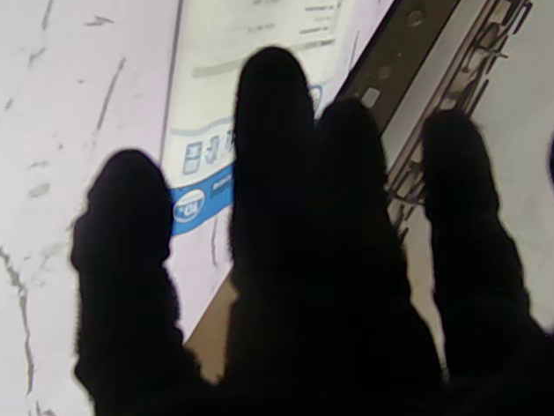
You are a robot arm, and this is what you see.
Q1. Of the surface at (11, 308) and the surface at (189, 143), which one is farther from the camera?
A1. The surface at (189, 143) is the more distant one.

Q2. Tell me how far into the scene the surface at (66, 48) sits, measured from the camera. I need it in cm.
A2. It's about 21.7 cm away.

Q3. In this image, which is closer: the surface at (38, 194) or the surface at (40, 352)?
A3. The surface at (38, 194) is nearer the lens.

